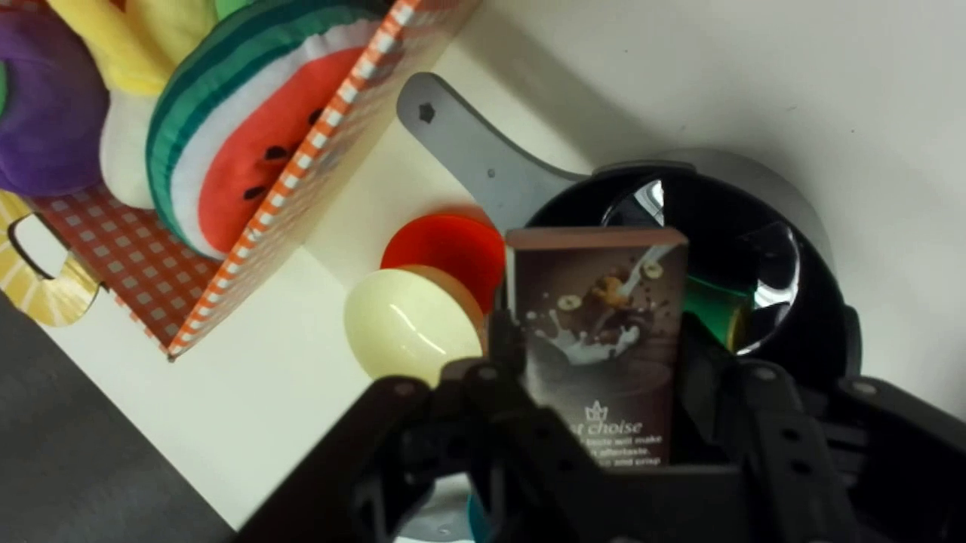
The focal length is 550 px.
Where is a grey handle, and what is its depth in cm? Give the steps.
Location: (490, 159)
Edges: (397, 104), (544, 204)
Size in pixels = √((544 − 397)² + (204 − 104)²) = 178 px
Real size ≈ 6.8 cm
Distance = focal length × real size / size in pixels = 550 × 6.8 / 178 = 21.0 cm
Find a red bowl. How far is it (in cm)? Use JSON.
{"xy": [445, 241], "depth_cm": 28.6}
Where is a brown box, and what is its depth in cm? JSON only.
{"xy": [597, 301], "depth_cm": 14.8}
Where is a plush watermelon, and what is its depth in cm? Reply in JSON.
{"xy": [264, 135], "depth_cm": 19.6}
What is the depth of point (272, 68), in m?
0.185
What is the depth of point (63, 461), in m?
0.862
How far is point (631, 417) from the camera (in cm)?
15.8
